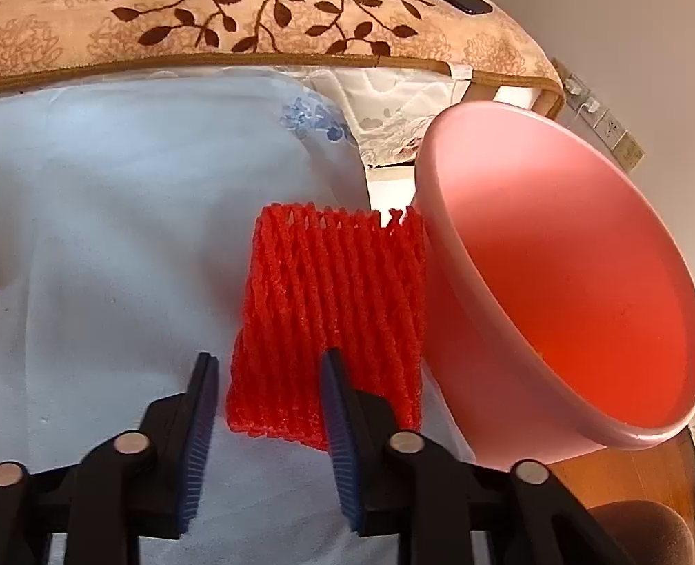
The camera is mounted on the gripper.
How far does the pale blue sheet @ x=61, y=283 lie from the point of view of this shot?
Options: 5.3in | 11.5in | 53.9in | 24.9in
5.3in
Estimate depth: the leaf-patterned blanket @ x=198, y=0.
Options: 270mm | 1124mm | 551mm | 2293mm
270mm
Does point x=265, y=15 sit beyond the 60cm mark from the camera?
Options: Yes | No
No
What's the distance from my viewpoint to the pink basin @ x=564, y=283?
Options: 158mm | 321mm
321mm
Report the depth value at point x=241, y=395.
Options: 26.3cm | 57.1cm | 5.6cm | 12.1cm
12.1cm
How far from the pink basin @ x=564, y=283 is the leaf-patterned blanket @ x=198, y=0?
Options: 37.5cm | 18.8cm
37.5cm
